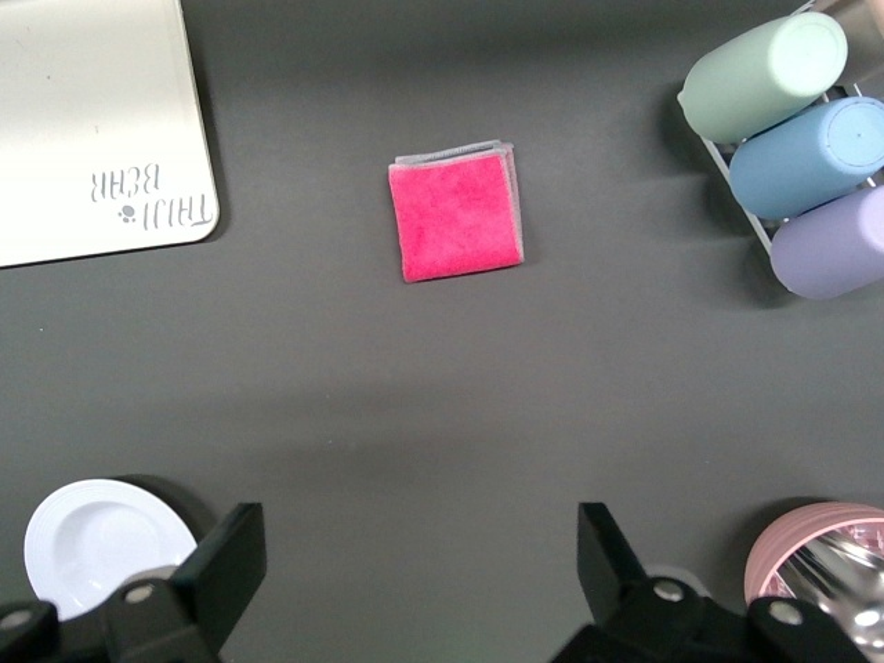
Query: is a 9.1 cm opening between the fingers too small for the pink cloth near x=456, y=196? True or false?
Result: true
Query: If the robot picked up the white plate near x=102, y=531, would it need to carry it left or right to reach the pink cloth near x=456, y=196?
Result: right
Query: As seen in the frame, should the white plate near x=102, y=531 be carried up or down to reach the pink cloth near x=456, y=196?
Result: up
